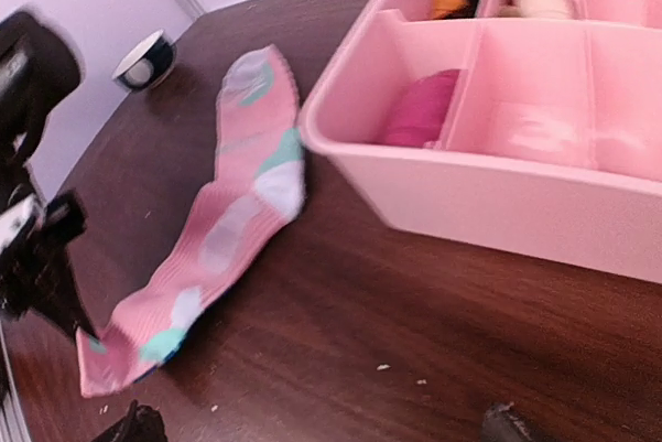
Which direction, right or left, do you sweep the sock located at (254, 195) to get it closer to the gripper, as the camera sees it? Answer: Right.
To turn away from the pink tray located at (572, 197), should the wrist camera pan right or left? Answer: Left.
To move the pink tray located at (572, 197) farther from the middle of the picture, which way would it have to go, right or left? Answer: Right.
